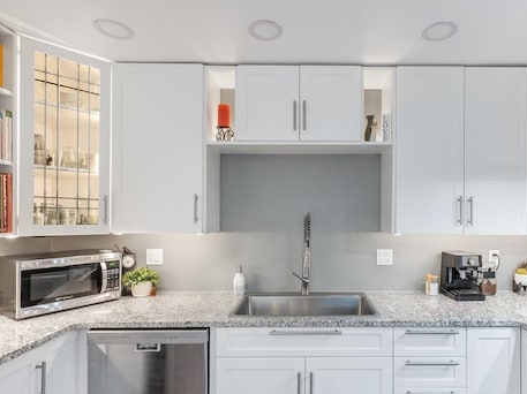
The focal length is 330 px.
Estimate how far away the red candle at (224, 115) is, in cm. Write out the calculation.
Opposite edges: (224, 103), (223, 128)
Real span: about 15.9 cm
Apparent span = sqrt((224 - 223)^2 + (128 - 103)^2) = 25 px
Depth = focal length * real span / apparent span = 330 * 15.9 / 25 = 209.9 cm
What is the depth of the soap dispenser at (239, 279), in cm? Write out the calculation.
Opposite edges: (239, 265), (238, 294)
Real span: about 20.2 cm
Apparent span = sqrt((239 - 238)^2 + (294 - 265)^2) = 29 px
Depth = focal length * real span / apparent span = 330 * 20.2 / 29 = 229.9 cm
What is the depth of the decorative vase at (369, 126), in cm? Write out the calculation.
Opposite edges: (371, 114), (368, 142)
Real span: about 17.5 cm
Apparent span = sqrt((371 - 368)^2 + (142 - 114)^2) = 28 px
Depth = focal length * real span / apparent span = 330 * 17.5 / 28 = 206.2 cm
